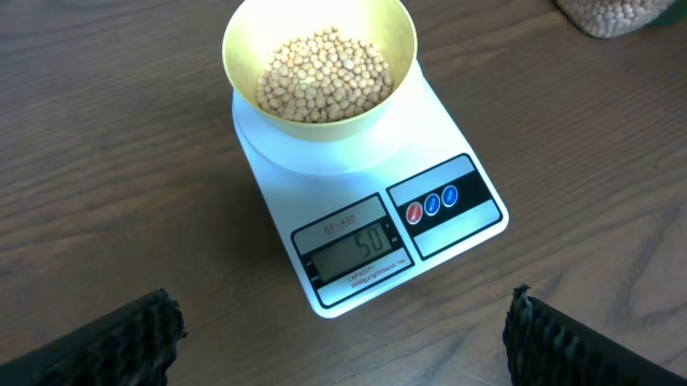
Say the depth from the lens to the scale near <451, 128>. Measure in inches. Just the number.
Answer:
10.3
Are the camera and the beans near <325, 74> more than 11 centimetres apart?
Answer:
Yes.
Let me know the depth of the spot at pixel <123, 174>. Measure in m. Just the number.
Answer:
0.271
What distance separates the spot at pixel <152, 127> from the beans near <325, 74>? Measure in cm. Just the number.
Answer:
15.4
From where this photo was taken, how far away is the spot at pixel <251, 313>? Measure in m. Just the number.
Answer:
0.236
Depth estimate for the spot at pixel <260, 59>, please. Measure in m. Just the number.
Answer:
0.242
